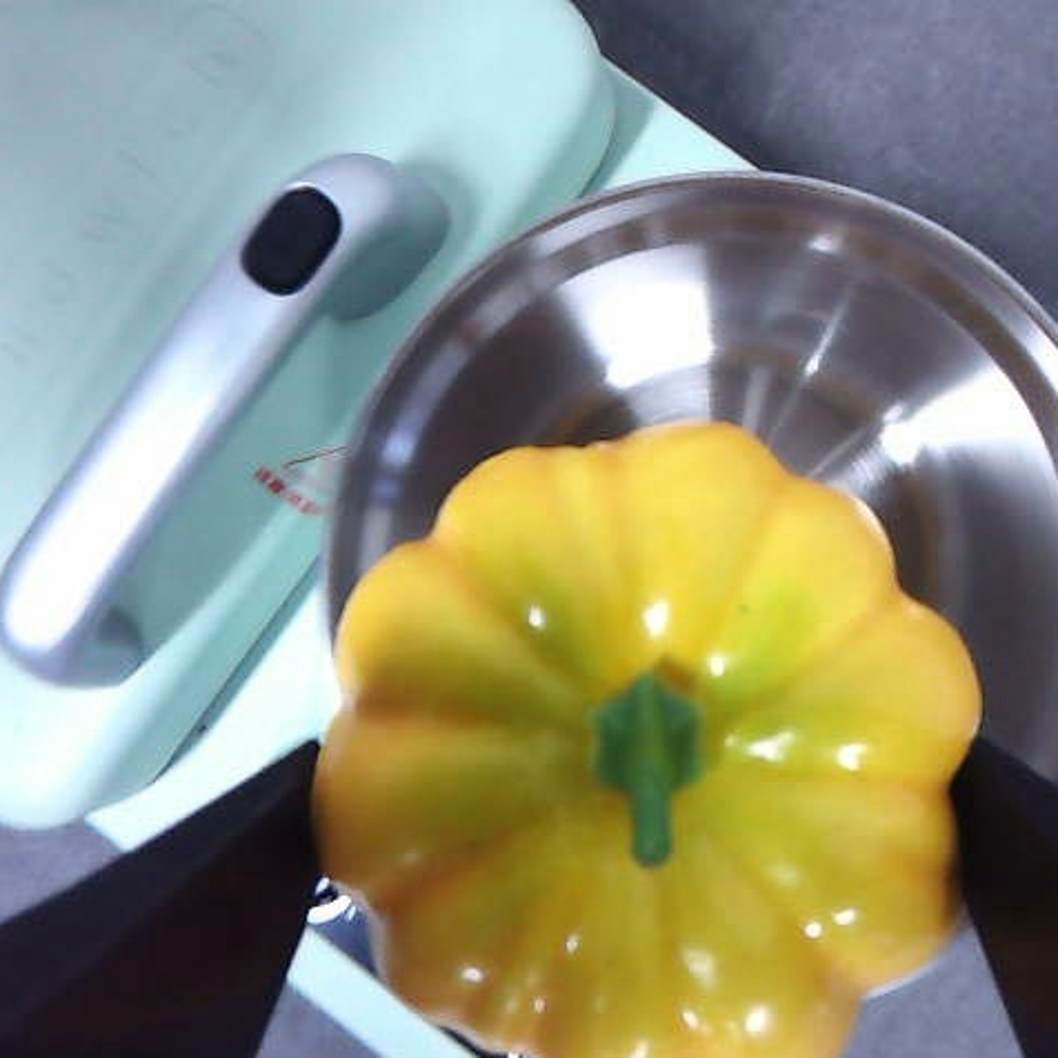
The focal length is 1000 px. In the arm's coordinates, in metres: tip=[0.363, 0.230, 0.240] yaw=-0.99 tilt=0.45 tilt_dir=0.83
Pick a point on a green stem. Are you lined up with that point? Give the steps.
Green stem: at (645, 727)
Going straight down, the gripper lands at: (643, 770)
Gap right in the image ~ 0.003 m
Gap up in the image ~ 0.008 m
Image right, in the arm's axes = (cos(yaw), sin(yaw)) = (cos(-0.99), sin(-0.99)) = (0.549, -0.836)
Image up, in the arm's axes = (-sin(yaw), cos(yaw)) = (0.836, 0.549)
Move = gap right * image right + gap up * image up = 0.003 * (0.549, -0.836) + 0.008 * (0.836, 0.549) = (0.008, 0.002) m
New position = tip + move = (0.363, 0.230) + (0.008, 0.002) = (0.371, 0.232) m
Distance to move = sqrt(0.008**2 + 0.002**2) = 0.008 m
Lined up (within 0.02 m)? 0.008 < 0.02, so yes
